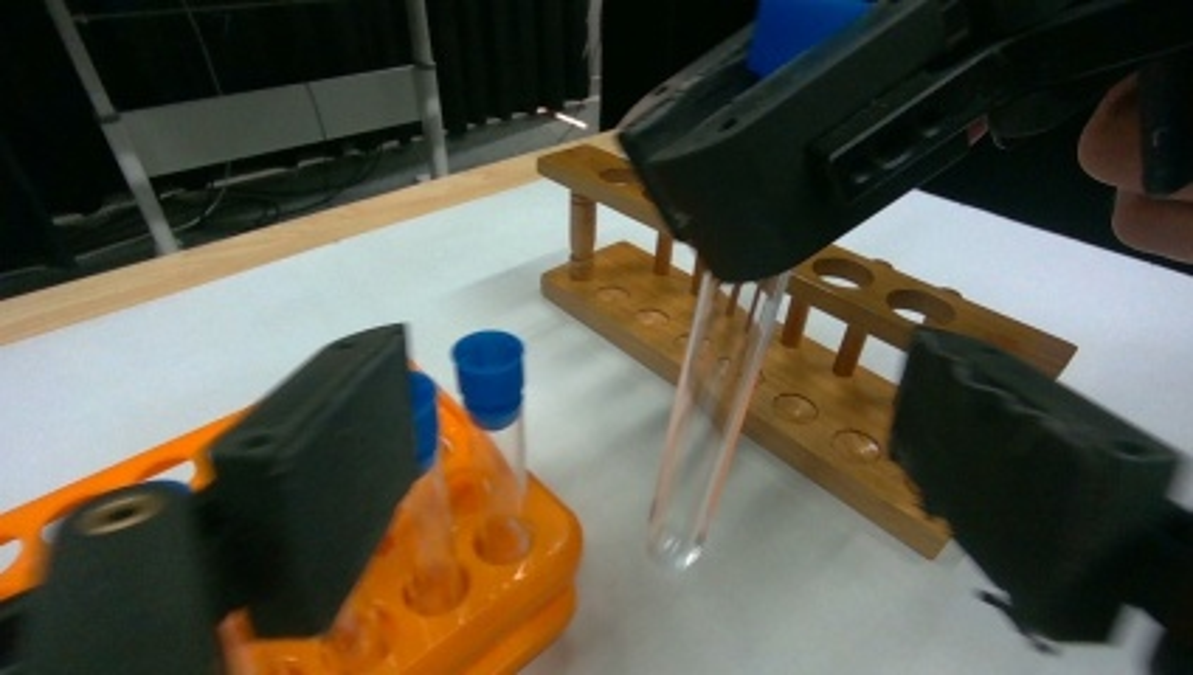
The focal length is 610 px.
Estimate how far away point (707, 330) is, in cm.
9.6
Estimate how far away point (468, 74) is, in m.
2.261
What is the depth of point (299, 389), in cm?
7.3
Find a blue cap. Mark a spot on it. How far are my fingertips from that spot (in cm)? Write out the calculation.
Where the fingertips would meet: at (648, 379), depth ≈ 11.4 cm
Blue cap: at (485, 352), depth ≈ 14.0 cm
Ahead = object depth - fingertip depth = 14.0 - 11.4 = 2.6 cm
Right of the fingertips ≈ -3.5 cm
Down from the fingertips ≈ -0.4 cm
Distance = sqrt(ahead^2 + right^2 + down^2) = sqrt(2.6^2 + (-3.5)^2 + (-0.4)^2) = 4.4 cm
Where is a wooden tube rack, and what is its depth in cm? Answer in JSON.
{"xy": [817, 417], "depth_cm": 26.8}
